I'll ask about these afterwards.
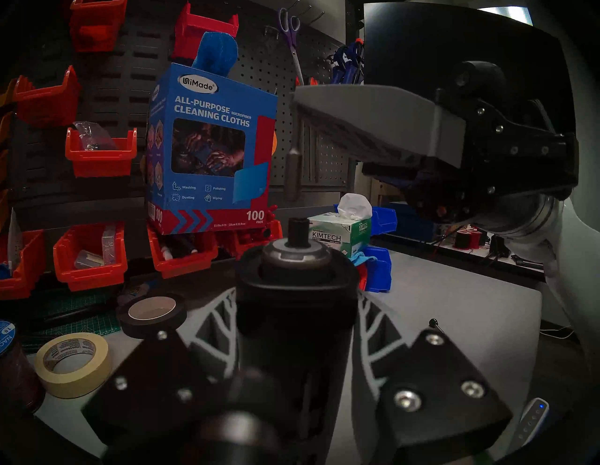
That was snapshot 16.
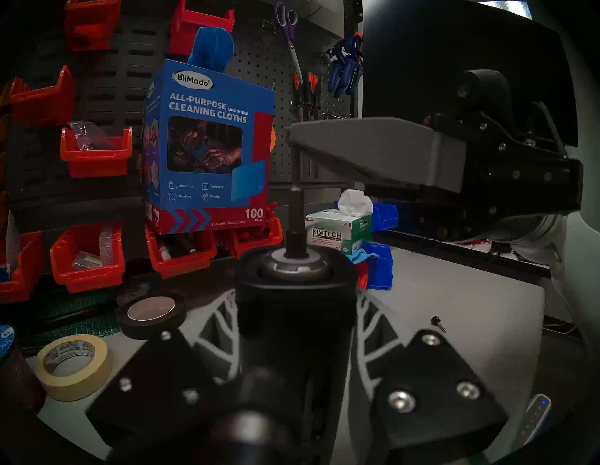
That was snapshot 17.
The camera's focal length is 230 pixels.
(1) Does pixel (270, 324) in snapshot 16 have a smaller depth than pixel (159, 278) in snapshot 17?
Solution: yes
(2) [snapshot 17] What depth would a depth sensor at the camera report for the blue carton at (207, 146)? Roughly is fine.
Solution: 32 cm
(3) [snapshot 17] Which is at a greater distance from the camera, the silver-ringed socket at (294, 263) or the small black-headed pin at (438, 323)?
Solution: the small black-headed pin
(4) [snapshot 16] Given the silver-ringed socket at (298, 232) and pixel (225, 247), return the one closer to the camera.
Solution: the silver-ringed socket at (298, 232)
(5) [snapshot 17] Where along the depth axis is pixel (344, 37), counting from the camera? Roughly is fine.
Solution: 72 cm
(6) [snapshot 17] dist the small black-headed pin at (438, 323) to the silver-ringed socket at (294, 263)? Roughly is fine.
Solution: 38 cm
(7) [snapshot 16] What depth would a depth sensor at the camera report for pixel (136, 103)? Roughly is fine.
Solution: 40 cm
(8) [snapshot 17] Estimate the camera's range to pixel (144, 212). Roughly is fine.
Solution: 38 cm
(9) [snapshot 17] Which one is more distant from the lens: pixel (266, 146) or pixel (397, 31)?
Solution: pixel (397, 31)
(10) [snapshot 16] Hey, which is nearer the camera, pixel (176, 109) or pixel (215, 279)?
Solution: pixel (176, 109)
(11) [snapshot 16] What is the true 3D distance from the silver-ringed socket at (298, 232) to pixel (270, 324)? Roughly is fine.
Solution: 4 cm
